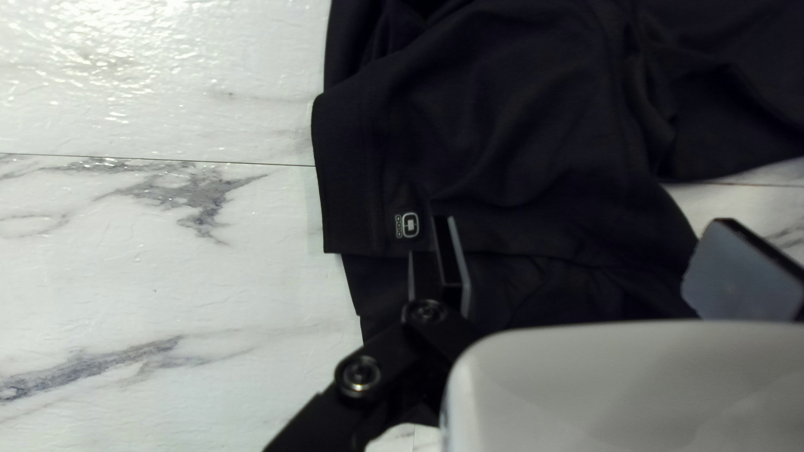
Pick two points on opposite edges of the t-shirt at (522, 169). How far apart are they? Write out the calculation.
Physical size: about 28.4 cm
Edge pixels: (316, 169), (746, 169)
Size in the image = 746 - 316 = 430 px
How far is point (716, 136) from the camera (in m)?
0.289
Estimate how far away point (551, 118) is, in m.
0.254
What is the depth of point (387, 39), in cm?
25.9
